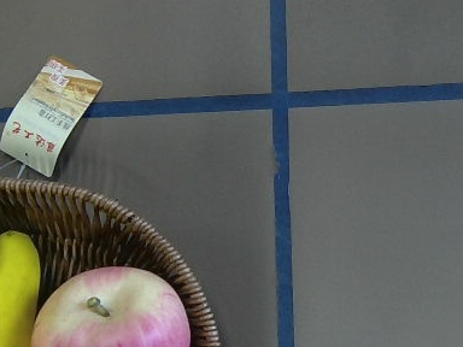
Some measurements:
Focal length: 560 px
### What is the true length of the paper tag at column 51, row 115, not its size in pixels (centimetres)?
7.1

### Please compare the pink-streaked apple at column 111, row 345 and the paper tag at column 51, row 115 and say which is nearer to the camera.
pink-streaked apple

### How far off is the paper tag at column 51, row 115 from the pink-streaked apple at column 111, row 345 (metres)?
0.165

